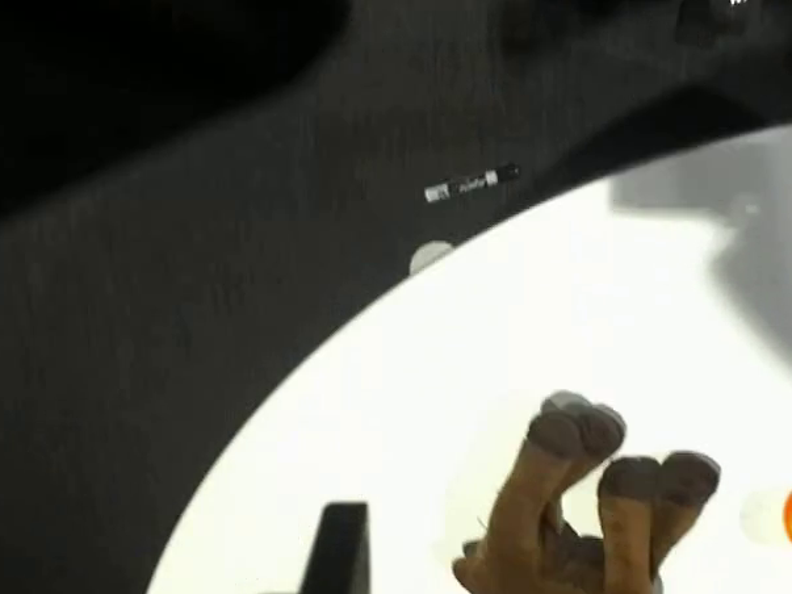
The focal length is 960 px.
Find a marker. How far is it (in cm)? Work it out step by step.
Location: (472, 183)
Edge pixels: (423, 196), (519, 171)
Size in the image = √((519 - 423)² + (196 - 171)²) = 99 px
Real size ≈ 13.0 cm
Distance = focal length · real size / size in the image = 960 · 13.0 / 99 = 126.1 cm
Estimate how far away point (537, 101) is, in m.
1.195
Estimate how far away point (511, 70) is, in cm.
118.7
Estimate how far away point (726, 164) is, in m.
0.465
